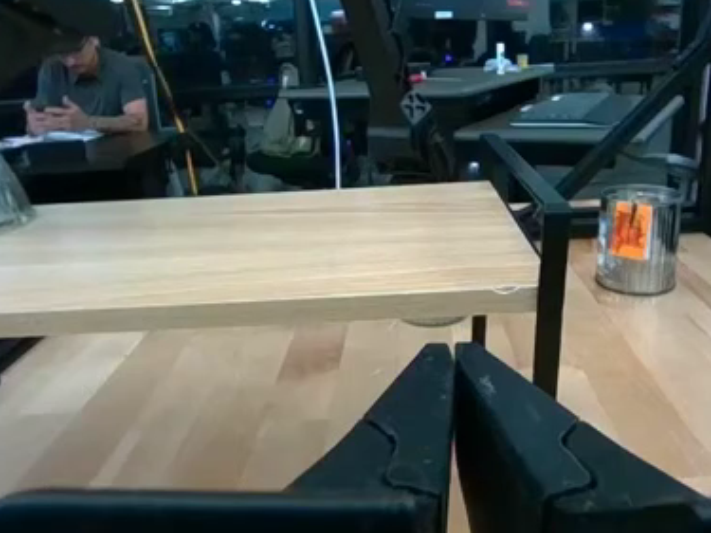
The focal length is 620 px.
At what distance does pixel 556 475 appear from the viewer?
61mm

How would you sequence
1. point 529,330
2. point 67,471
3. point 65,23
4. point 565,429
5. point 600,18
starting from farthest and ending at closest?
point 600,18 > point 529,330 > point 67,471 > point 65,23 > point 565,429

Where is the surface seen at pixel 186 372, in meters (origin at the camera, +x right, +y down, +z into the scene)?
(-0.135, 0.085, 0.503)

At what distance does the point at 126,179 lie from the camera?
1981 mm

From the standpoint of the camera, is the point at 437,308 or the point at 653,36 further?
the point at 653,36

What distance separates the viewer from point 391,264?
11.15 inches

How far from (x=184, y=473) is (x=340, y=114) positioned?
3.220 feet

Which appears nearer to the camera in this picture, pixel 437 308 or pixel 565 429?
pixel 565 429

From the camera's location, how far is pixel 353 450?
0.218 feet

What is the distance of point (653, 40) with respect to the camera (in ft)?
10.291

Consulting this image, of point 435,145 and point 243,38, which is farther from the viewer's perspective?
point 243,38

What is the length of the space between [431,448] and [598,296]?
559 mm

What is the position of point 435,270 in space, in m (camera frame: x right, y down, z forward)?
(0.036, 0.002, 0.274)

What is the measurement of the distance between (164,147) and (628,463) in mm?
2295

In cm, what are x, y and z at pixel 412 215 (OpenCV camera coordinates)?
(3.4, -3.0, 36.1)

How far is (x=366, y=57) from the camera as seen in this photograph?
0.654 metres

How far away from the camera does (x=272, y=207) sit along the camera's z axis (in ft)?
1.306

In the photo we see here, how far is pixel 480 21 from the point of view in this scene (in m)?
1.365

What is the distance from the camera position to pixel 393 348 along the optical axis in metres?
0.516

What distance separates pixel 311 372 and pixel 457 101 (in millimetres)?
825

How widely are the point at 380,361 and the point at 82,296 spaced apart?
269mm

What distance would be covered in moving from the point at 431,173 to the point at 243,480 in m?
0.445

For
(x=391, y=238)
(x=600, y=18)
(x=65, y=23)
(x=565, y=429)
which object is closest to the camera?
(x=565, y=429)
